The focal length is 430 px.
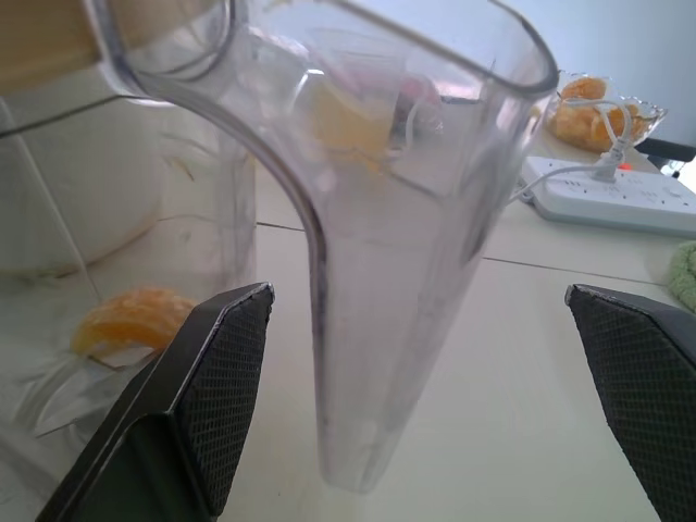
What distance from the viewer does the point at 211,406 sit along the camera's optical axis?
0.065 m

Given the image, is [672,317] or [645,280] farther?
[645,280]

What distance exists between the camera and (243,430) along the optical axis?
0.078 meters

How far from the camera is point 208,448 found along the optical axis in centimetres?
6.3

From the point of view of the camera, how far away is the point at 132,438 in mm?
54

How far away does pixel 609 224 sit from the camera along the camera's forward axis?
0.391m

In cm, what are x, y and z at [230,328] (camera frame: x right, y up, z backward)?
(-2.0, -1.2, -7.4)

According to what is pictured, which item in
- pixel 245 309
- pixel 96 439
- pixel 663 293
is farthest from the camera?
pixel 663 293

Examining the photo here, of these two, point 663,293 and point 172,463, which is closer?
point 172,463

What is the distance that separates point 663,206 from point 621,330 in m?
0.425

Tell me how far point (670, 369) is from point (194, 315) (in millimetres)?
78

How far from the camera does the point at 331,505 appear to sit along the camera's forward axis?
0.528 ft

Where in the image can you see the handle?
(370, 370)

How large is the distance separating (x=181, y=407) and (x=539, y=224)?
0.368 meters

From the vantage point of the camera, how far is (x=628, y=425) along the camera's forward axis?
0.074 meters

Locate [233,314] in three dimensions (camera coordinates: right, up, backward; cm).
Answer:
(-2.0, -1.0, -7.6)

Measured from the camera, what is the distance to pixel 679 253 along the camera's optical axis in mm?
319

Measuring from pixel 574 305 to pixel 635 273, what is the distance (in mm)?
303
